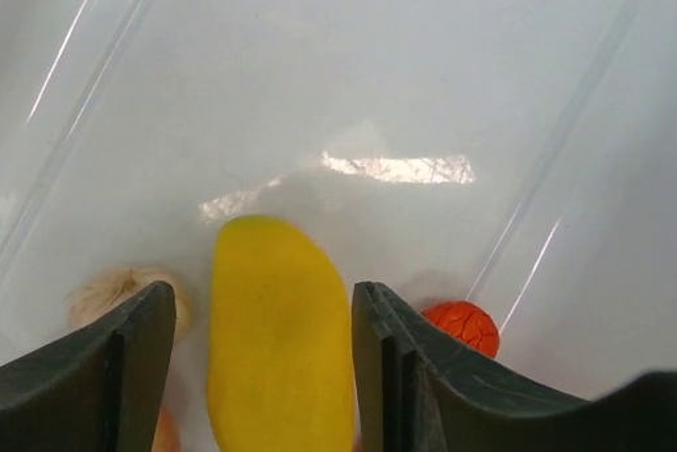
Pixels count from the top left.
For the fingertips to be even with the yellow fruit, the arm must advance 1.3cm.
The horizontal offset in the image from the tool tip to the yellow fruit is 0.5cm to the right.
